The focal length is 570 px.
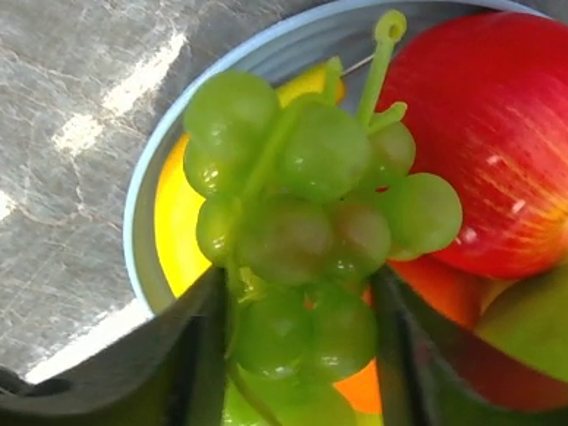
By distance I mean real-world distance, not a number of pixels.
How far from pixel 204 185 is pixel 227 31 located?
0.081 metres

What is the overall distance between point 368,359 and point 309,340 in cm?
1.4

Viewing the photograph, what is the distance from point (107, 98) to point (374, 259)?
4.92 inches

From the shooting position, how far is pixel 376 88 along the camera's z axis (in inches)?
5.38

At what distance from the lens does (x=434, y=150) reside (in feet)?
0.483

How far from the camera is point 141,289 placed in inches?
8.72

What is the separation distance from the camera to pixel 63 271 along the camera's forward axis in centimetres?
25.2

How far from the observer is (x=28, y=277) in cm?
25.3

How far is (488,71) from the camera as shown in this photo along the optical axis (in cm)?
14.3

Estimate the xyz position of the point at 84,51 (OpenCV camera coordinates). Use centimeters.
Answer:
(-6.8, -5.5, 19.6)

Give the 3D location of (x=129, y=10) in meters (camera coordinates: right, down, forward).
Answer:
(-0.051, -0.067, 0.189)

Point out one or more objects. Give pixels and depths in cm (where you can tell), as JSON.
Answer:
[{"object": "light-blue plate", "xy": [226, 62]}, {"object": "banana", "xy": [173, 221], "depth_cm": 19.3}, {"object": "red apple", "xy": [517, 155], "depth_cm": 13.6}, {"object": "orange", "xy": [436, 287], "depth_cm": 18.5}]

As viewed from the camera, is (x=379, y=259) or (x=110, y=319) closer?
(x=379, y=259)

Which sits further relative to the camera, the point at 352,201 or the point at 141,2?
the point at 141,2

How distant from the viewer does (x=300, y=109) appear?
0.420 feet

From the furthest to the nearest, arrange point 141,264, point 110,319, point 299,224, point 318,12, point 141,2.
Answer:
point 110,319 > point 141,264 > point 141,2 > point 318,12 > point 299,224

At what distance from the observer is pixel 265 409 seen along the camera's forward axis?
0.441 ft

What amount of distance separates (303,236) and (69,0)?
123 millimetres
